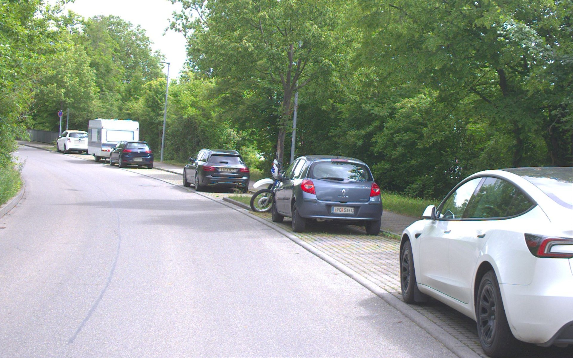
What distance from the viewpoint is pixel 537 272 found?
23.5 feet

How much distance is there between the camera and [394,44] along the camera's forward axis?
74.7 feet

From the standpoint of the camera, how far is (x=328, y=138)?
39.6m

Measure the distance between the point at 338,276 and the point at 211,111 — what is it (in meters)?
43.5

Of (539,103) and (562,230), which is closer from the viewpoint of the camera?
(562,230)

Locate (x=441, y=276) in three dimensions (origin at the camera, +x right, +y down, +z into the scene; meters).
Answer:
(1.46, 0.94, 9.55)

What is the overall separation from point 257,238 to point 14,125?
1050 cm

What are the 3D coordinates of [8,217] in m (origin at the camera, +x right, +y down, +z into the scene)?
(-5.94, 0.91, 21.99)

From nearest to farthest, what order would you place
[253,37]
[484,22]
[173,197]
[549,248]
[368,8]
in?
[549,248]
[484,22]
[368,8]
[253,37]
[173,197]

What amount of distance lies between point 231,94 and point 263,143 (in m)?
3.30

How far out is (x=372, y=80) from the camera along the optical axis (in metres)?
29.0

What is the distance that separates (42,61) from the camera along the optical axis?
84.3 feet

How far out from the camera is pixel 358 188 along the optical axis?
19.1 meters

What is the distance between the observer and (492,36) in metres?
21.5

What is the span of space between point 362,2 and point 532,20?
190 inches

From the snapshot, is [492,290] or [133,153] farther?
[133,153]

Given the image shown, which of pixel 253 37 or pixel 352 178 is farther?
pixel 253 37

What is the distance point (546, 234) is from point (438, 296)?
2615mm

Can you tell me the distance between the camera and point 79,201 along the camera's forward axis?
28182 millimetres

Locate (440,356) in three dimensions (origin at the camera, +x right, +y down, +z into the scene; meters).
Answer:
(1.23, 1.43, 8.11)

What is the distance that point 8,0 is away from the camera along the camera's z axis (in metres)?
23.5

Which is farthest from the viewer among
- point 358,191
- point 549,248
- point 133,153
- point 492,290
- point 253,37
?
point 133,153

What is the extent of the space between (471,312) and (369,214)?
10652mm
